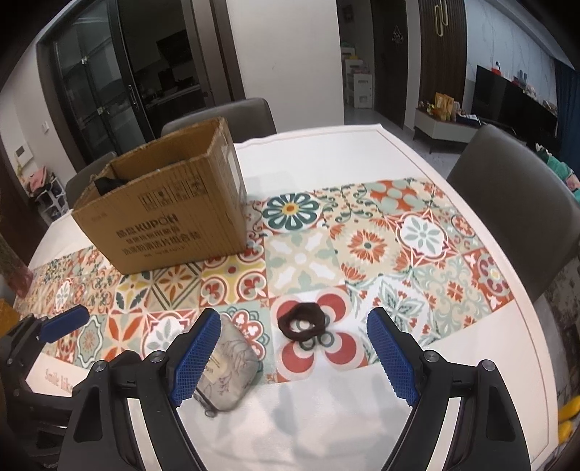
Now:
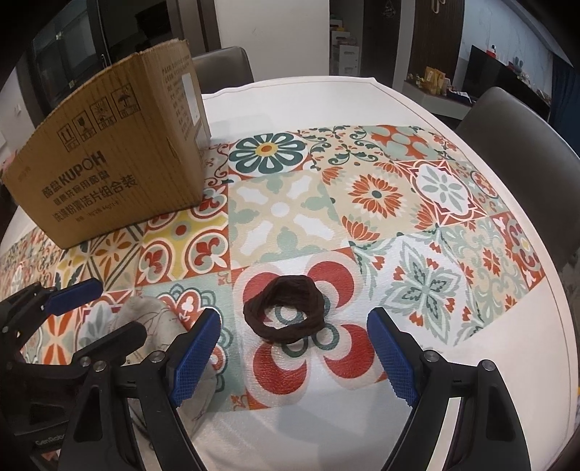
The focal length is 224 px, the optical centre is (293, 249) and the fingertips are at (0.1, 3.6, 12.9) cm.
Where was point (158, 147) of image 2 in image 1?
[219, 216]
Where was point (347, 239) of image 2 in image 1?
[343, 279]
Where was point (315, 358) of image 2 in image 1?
[319, 352]
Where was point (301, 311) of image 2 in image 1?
[311, 323]
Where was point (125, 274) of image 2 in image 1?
[190, 298]
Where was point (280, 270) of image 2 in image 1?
[300, 299]
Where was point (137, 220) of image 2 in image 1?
[195, 259]
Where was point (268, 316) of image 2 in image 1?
[291, 326]
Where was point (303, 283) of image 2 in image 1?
[313, 306]
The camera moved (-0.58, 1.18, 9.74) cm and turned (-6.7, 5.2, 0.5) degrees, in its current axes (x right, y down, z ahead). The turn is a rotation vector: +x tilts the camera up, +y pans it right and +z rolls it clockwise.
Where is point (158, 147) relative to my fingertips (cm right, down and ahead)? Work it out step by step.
Match in image 1: (219, 216)
Lens distortion: too large to triangulate
Depth by eye ≈ 13.2 cm
Right of the camera ≈ -10.1 cm
Down from the camera ≈ -7.6 cm
From the fingertips = (right, down, depth) - fingertips = (-10.1, -7.6, 13.2) - (0.1, 3.6, 12.9) = (-10.2, -11.2, 0.3) cm
Between the fingers? no
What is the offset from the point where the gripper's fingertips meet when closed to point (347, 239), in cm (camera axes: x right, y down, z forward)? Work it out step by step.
Match in image 1: (343, 279)
Lens distortion: small
Corrected for the turn = (343, 279) rotated by (6.7, -5.2, -0.5) degrees = (322, 252)
Disparity in x = 322 - 347 = -25 px
Pixels from centre = 322 - 293 = 29 px
Depth = (focal length * move right - pixels from centre * move ahead) / disparity = (224 * (-0.58) - 29 * 9.74) / (-25) = (-129.92 - 282.46) / (-25) = -412.38 / (-25) = 16.5 cm
Right of the camera = (x - centre x) * depth / focal length = (347 - 293) * 16.5 / 224 = 4.0 cm
Down from the camera = (y - centre y) * depth / focal length = (239 - 249) * 16.5 / 224 = -0.7 cm
From the fingertips = (right, down, depth) - fingertips = (4.0, -0.7, 16.5) - (0.1, 3.6, 12.9) = (3.9, -4.3, 3.6) cm
Between the fingers? no
